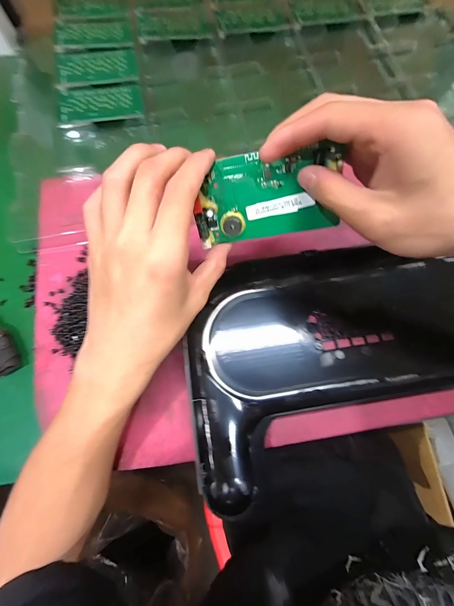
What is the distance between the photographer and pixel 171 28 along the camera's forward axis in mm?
407

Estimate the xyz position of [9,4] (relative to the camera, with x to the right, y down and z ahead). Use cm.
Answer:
(-30.4, -41.6, 38.7)

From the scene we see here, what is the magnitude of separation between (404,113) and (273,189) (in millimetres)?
83

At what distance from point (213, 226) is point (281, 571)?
346mm

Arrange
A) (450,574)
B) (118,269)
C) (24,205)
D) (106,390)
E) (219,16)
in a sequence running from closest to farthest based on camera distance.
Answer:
(118,269) < (106,390) < (450,574) < (24,205) < (219,16)

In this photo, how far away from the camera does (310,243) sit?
0.31 m

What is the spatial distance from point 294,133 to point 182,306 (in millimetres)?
124

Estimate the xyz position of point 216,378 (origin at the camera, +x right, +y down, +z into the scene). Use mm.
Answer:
(-10, 73, 270)

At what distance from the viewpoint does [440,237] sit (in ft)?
0.51

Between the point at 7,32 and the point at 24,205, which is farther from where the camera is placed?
the point at 7,32

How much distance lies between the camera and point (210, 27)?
1.353ft

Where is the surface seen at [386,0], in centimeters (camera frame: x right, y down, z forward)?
(24.8, -46.8, 43.0)

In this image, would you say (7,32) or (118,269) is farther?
(7,32)

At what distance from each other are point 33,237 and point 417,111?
0.36m

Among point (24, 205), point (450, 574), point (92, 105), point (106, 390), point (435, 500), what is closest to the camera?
point (106, 390)

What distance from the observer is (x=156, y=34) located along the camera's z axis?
1.318 ft

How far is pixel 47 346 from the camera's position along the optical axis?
0.28m

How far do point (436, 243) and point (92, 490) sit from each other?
0.30m

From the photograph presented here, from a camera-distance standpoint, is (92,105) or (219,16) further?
(219,16)

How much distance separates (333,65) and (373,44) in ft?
0.28

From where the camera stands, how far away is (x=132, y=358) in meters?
0.17

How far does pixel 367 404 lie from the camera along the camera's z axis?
26.8 centimetres

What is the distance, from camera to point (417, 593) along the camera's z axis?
0.22 metres
